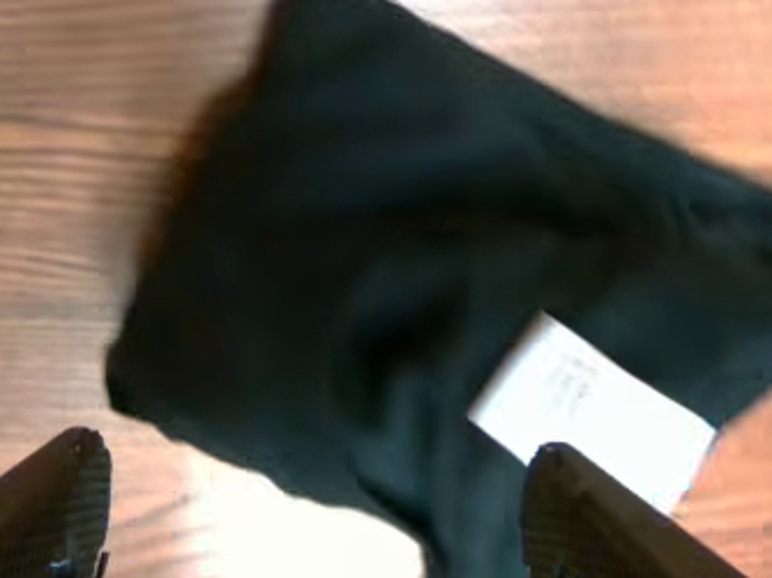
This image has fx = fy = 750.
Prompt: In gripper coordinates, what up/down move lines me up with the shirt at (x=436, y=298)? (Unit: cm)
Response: down by 6.9

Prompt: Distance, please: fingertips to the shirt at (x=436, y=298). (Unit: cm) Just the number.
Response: 16.8

